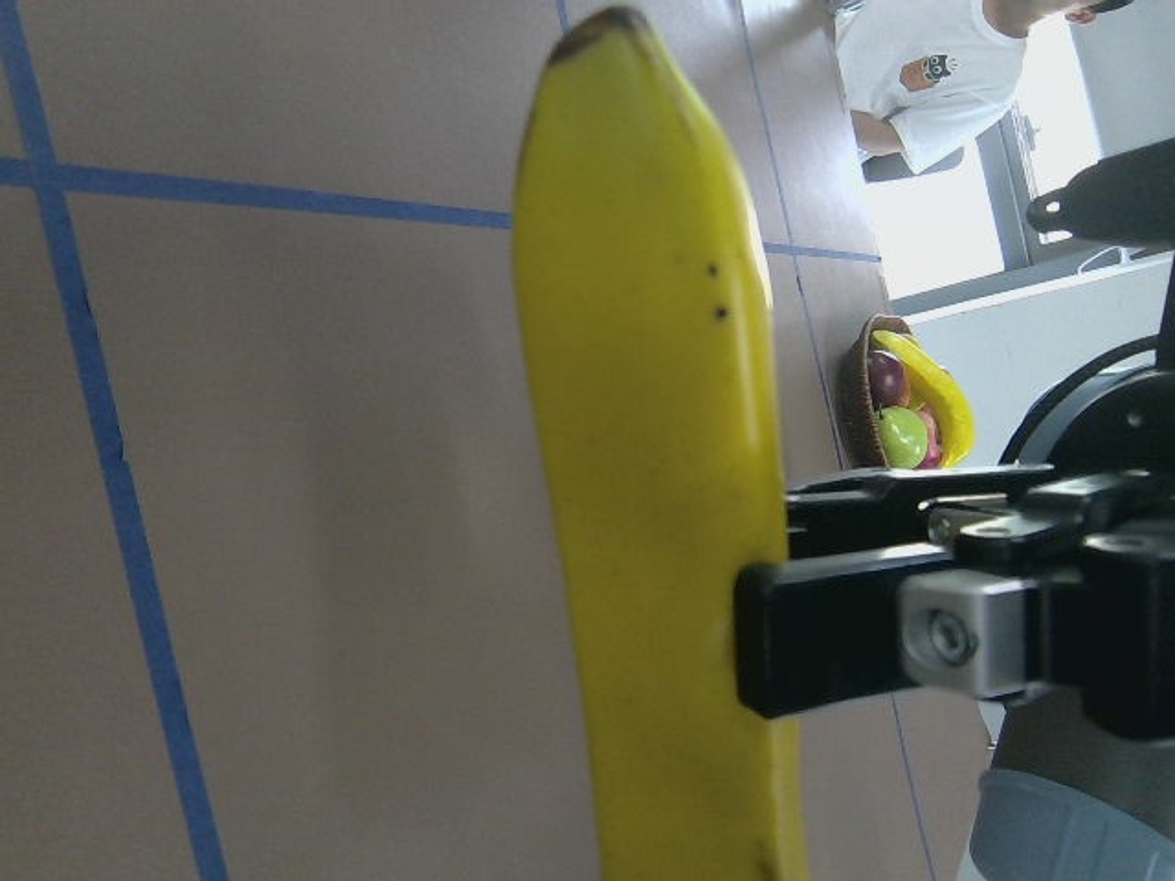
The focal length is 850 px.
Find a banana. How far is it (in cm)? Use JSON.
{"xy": [637, 252], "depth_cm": 11.3}
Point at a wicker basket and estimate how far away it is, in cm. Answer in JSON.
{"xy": [854, 404], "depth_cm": 98.8}
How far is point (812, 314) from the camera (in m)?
0.97
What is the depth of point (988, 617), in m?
0.11
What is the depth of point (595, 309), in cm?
11.7
